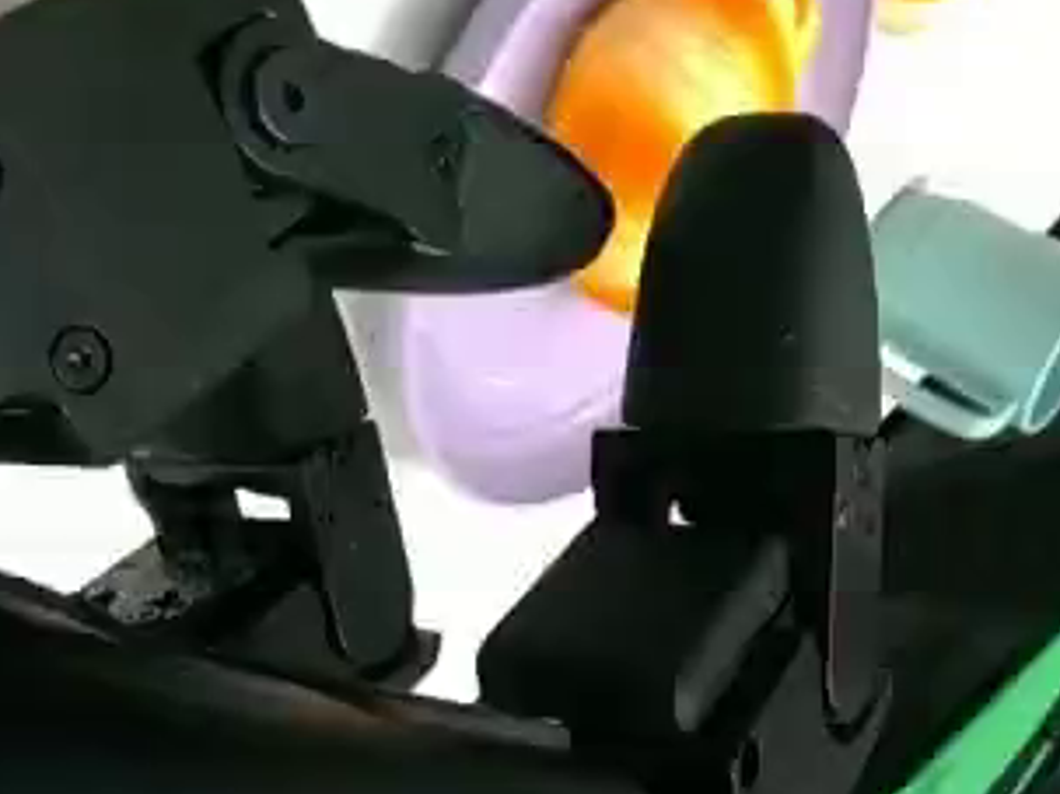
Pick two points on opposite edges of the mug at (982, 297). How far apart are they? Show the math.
Physical span ≈ 9.2 cm
Edge pixels: (931, 422), (1012, 225)
Apparent span = √((1012 − 931)² + (422 − 225)²) = 213 px
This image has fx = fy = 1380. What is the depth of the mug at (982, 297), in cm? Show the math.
Distance = focal length × physical span / apparent span = 1380 × 9.2 / 213 = 59.6 cm
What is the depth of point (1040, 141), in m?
0.716
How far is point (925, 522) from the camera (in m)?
1.030
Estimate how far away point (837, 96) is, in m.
0.435
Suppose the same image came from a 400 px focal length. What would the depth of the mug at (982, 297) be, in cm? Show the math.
Distance = focal length × physical span / apparent span = 400 × 9.2 / 213 = 17.3 cm
